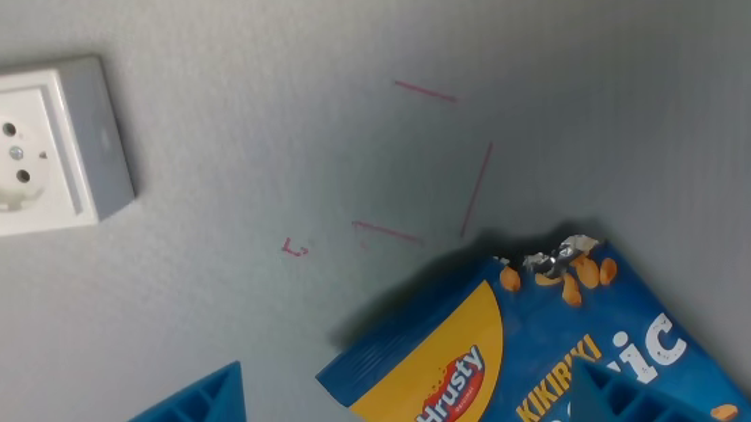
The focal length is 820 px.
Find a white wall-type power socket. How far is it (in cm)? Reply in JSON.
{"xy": [44, 164], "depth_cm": 33.4}
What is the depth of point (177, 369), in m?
0.41
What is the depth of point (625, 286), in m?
0.35
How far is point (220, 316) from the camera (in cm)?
40.2
